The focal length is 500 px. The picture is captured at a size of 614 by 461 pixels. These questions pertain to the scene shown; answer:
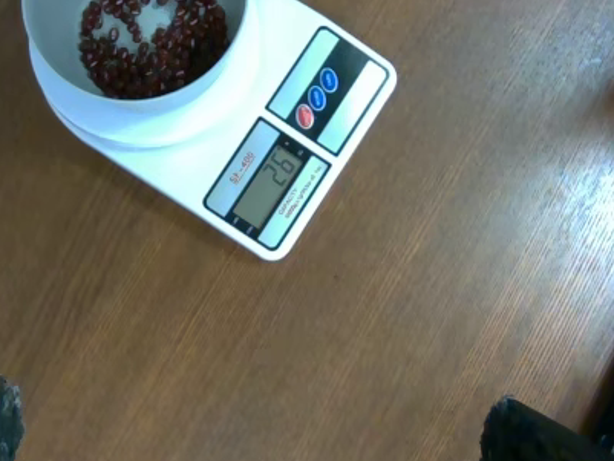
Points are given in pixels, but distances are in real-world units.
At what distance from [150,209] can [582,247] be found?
287 mm

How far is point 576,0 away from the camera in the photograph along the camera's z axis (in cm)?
36.9

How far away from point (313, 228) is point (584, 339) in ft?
0.621

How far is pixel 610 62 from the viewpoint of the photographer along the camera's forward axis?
36.5 centimetres

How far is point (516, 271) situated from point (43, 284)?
1.024ft

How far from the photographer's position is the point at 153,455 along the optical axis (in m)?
0.303

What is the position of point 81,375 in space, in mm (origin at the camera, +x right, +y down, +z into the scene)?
(-146, 94, 306)

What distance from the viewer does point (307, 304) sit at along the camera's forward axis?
0.325 m

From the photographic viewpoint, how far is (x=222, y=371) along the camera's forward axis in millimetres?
314

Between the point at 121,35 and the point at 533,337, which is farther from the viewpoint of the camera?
the point at 533,337

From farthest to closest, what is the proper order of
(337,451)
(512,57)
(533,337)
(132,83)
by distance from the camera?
1. (512,57)
2. (533,337)
3. (337,451)
4. (132,83)

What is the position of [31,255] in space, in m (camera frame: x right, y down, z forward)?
(-0.184, 0.016, 0.315)

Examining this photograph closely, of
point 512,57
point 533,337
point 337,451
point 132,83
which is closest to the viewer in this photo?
point 132,83

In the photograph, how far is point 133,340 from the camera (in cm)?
31.2

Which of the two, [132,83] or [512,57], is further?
[512,57]

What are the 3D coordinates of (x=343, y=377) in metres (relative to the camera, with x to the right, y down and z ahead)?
(0.023, 0.095, 0.320)

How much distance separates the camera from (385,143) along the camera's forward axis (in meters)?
0.344

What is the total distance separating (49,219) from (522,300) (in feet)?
1.042

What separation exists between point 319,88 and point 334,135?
3.2 cm

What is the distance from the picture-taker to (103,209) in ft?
1.059

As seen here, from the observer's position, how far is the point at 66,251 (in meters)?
0.317

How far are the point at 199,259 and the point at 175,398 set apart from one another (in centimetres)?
9.1

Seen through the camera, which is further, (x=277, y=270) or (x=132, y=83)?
(x=277, y=270)
